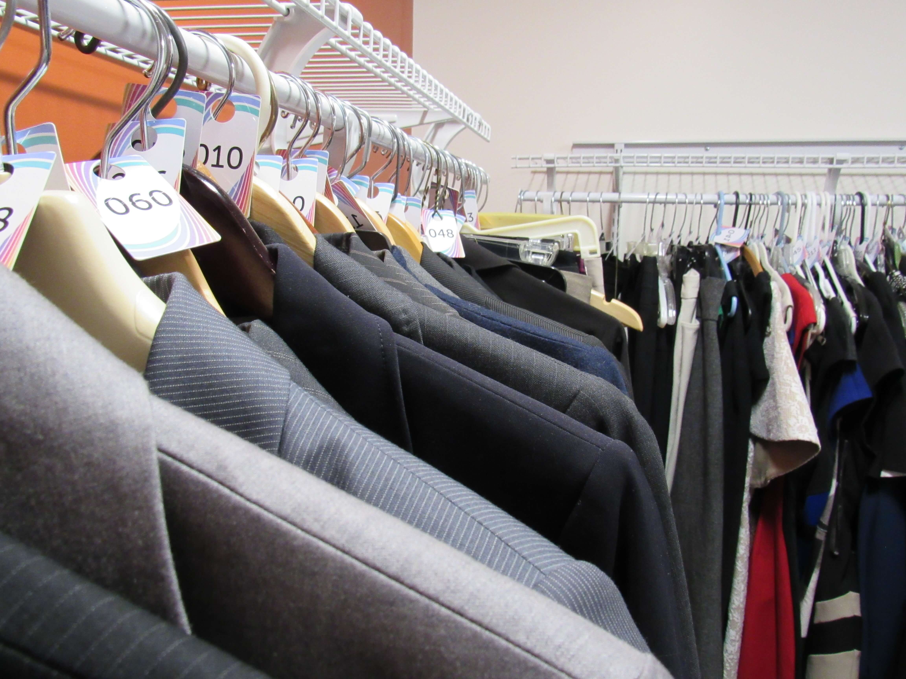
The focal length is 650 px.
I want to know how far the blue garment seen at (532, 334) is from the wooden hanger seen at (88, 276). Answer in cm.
35.3cm

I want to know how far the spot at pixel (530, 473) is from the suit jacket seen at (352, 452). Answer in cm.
15.6cm

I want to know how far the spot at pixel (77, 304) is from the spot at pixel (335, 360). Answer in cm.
16.8cm

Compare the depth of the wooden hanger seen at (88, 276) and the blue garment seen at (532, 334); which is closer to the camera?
the wooden hanger

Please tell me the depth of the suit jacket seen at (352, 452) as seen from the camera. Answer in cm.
32.9cm

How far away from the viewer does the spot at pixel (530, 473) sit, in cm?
44.0cm

